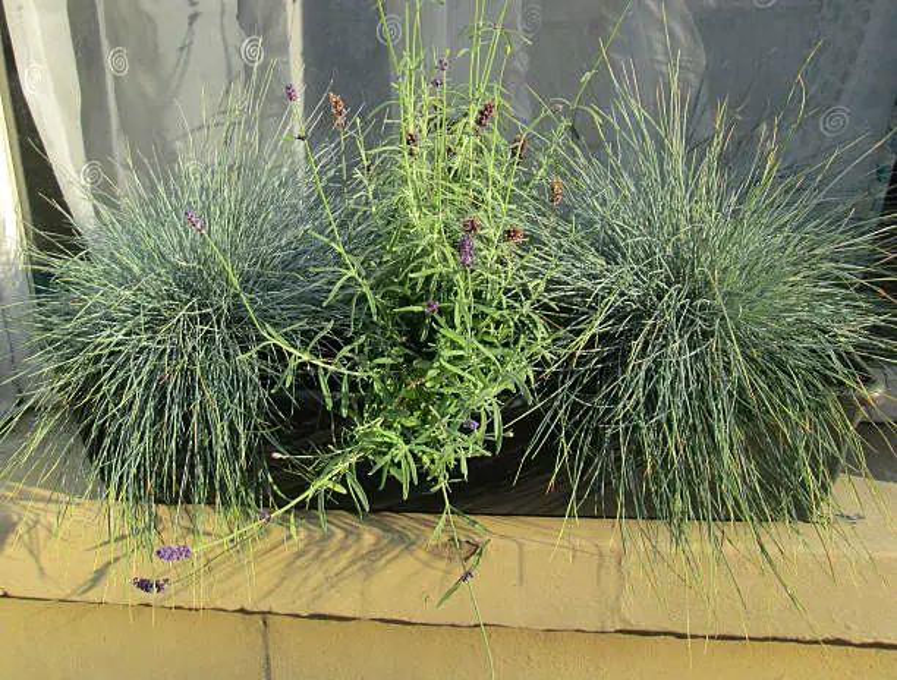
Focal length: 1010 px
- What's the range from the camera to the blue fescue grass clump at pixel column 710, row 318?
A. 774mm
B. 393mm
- A
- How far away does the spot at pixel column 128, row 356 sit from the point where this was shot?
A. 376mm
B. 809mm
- B
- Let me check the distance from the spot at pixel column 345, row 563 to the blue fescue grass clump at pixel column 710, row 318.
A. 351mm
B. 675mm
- A
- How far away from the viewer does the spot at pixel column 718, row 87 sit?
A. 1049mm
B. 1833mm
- A
